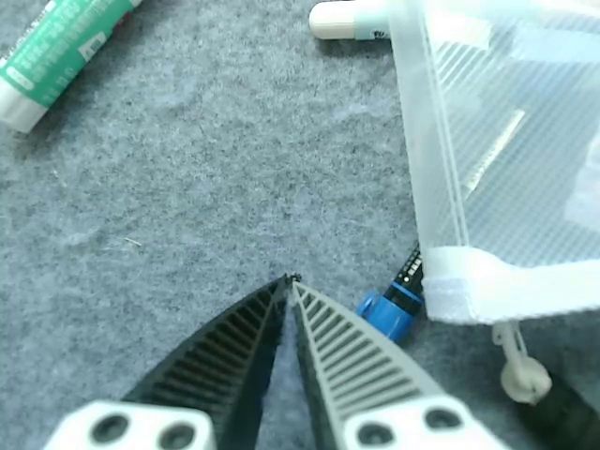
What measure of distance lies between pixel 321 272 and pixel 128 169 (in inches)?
2.91

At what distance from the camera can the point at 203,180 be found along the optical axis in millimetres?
143

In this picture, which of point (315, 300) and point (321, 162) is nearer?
point (315, 300)

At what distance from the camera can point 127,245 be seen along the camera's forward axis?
0.467 ft

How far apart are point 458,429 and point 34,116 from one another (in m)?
0.152

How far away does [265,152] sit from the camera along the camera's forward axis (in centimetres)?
14.2

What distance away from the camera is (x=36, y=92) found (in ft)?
0.450

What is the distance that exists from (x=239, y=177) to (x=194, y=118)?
26 millimetres

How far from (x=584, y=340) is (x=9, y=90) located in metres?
0.192

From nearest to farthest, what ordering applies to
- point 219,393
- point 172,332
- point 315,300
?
1. point 219,393
2. point 315,300
3. point 172,332

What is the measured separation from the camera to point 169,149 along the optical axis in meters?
0.144

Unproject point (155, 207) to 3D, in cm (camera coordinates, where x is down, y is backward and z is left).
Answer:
(-0.6, -14.3, 4.9)

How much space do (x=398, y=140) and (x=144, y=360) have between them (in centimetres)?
10.9

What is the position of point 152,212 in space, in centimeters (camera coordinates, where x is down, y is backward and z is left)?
(-0.5, -14.3, 5.0)

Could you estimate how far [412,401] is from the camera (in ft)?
0.248

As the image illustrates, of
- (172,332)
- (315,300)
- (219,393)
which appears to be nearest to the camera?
(219,393)

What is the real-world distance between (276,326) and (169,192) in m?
0.061

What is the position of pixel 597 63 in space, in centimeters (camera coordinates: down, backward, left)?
(-4.8, -12.5, -8.8)

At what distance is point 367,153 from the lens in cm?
13.9

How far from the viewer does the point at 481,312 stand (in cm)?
9.1

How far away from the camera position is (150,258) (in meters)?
0.142

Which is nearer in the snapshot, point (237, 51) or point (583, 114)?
point (583, 114)
